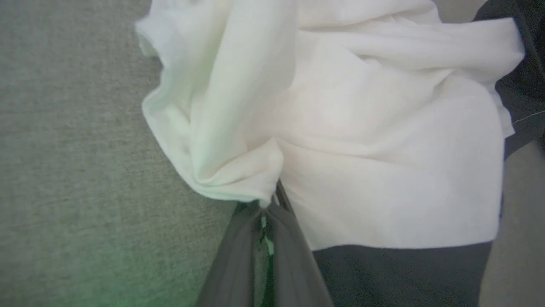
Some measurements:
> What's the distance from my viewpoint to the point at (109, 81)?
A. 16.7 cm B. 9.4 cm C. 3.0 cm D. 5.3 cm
B
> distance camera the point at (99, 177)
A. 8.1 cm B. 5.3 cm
A
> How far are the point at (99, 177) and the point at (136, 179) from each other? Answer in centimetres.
1.4 cm
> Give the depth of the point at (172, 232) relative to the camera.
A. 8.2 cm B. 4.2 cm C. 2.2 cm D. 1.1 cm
A
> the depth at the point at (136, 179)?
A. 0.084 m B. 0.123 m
A
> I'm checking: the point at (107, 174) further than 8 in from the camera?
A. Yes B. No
B
